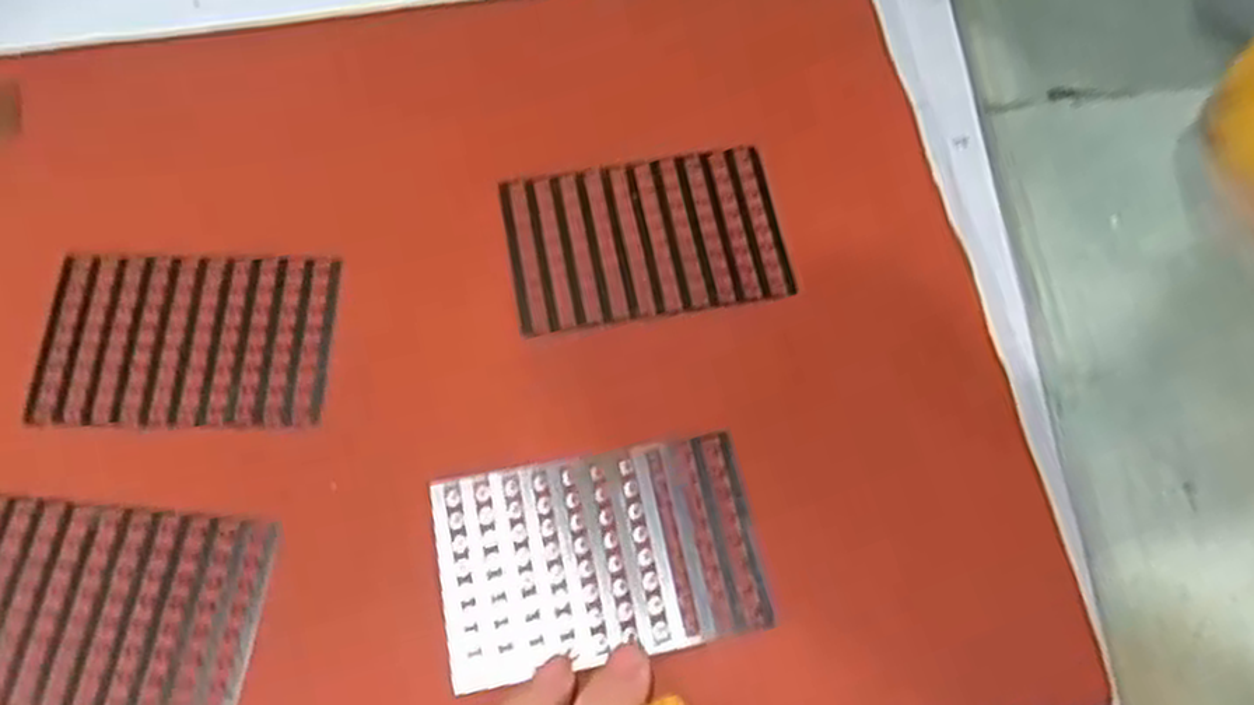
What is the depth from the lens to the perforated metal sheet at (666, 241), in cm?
34.2
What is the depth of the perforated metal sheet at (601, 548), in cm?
29.8
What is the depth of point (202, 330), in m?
0.322
